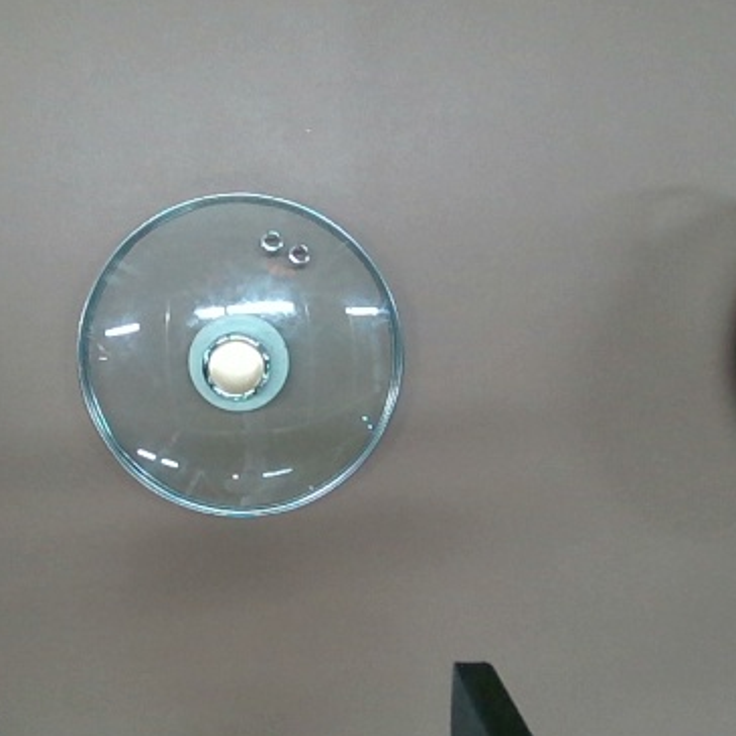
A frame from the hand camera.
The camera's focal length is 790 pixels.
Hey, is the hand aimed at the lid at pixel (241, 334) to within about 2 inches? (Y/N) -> N.
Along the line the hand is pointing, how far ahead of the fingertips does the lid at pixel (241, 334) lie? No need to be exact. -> About 16 inches.
